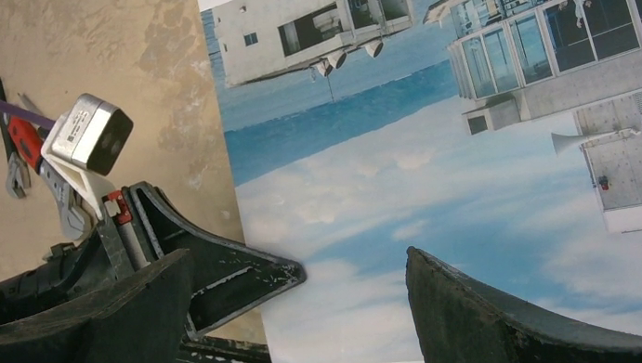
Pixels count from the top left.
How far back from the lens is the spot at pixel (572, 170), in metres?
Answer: 0.214 metres
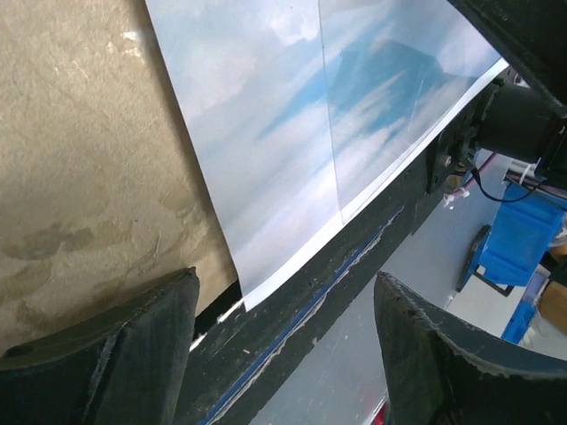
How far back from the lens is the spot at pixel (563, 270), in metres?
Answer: 1.432 metres
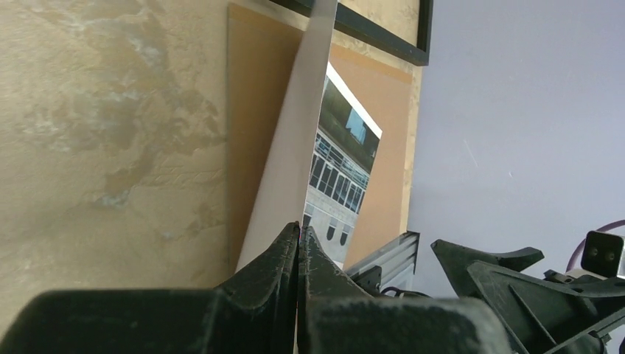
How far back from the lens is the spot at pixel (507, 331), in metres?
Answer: 0.245 metres
